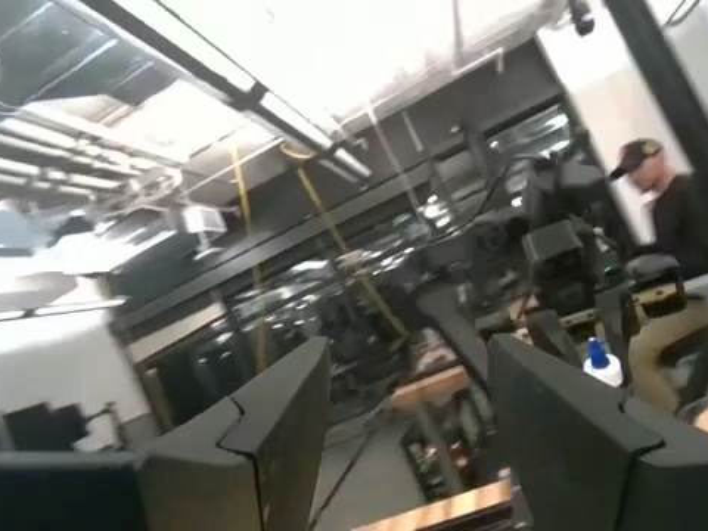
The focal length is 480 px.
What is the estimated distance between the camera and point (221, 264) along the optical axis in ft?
16.64

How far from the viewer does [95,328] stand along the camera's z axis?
5129mm

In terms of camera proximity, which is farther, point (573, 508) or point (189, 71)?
point (189, 71)

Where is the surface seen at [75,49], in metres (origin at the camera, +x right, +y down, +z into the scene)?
(-0.997, -0.776, 1.745)

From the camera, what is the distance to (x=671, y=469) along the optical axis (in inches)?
2.00

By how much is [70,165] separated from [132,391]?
8.664 feet

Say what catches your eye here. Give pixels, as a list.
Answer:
- person (665, 221)

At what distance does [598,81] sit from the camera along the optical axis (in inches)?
151.27

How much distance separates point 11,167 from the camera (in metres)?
3.24

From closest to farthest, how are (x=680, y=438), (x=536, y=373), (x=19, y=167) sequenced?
(x=680, y=438), (x=536, y=373), (x=19, y=167)

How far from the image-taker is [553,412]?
0.07 meters

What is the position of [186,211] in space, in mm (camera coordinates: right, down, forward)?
(-1680, -540, 4872)

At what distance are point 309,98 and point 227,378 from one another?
9.668ft

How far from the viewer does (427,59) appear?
4.05 meters

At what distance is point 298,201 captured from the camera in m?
4.89

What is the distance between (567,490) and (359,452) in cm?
447.1

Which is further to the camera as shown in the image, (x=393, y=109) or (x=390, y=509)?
(x=393, y=109)

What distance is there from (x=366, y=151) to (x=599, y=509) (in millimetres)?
4819
